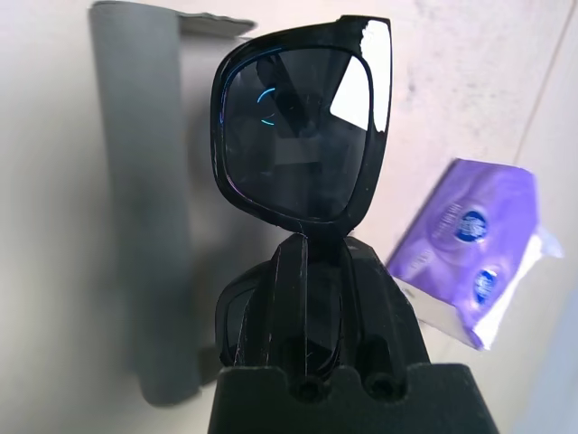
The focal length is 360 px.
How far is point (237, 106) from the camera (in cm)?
10.4
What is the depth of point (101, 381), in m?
0.149
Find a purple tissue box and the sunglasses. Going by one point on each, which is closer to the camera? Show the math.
Purple tissue box: pixel (469, 249), depth: about 24.3 cm
Sunglasses: pixel (303, 127), depth: about 10.8 cm
Comparison: 10.8 < 24.3
Closer to the camera: sunglasses
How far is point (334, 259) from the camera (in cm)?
12.1
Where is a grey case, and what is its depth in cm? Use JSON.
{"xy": [144, 208], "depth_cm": 12.2}
